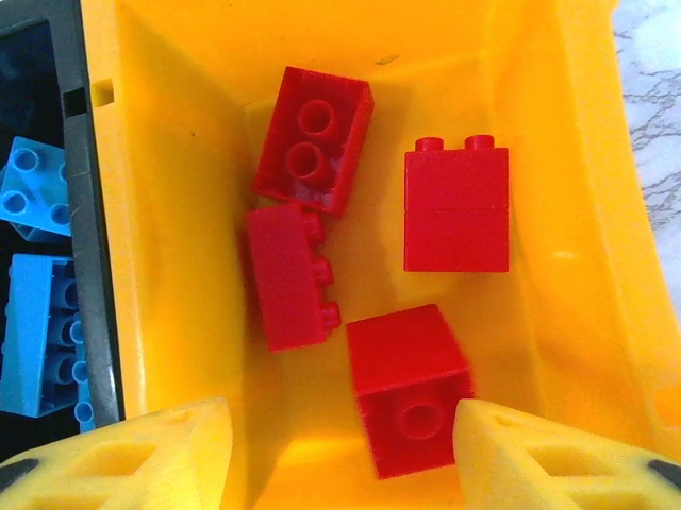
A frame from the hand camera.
1. If you stood in front of the camera facing into its lens, which hand would be on the side of the yellow bin located at <575, 267>: left or right?
left
2. If this photo were printed on thin paper and viewed from the back against a light, which side would the yellow bin located at <575, 267> be on, right or left?
left
